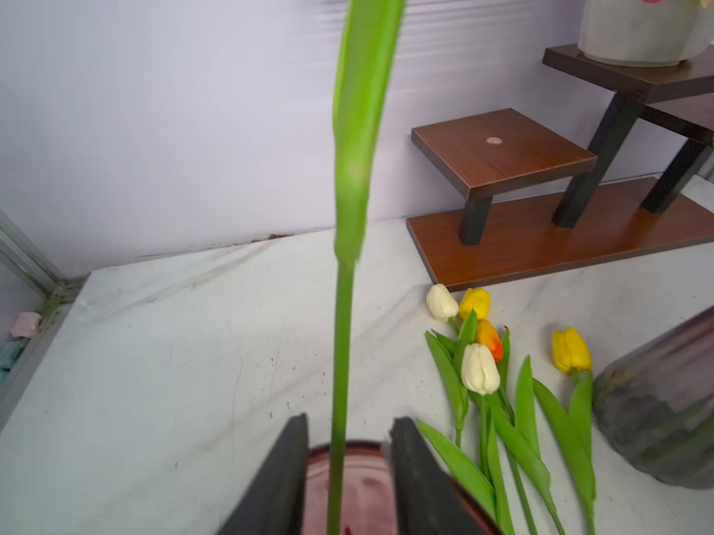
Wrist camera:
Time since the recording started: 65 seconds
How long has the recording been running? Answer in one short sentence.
The recording has been running for 65 seconds.
From where this photo was taken, how far away is the stepped brown wooden stand at [502, 153], in mm?
342 millimetres
Depth to the white pot at [645, 33], please. Measure in mm.
279 millimetres
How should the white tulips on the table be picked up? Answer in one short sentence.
Grip one gently by its green stem, keeping clear of the flower head and its neighbours.
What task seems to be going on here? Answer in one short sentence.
The gripper seems to be picking up and arranging artificial-looking tulips, perhaps into a vase.
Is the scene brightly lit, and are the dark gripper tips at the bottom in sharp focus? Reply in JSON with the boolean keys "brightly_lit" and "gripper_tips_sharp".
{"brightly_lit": true, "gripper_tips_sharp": false}
Which is nearer in depth, point [70, 384] or point [657, 60]?
Point [657, 60]
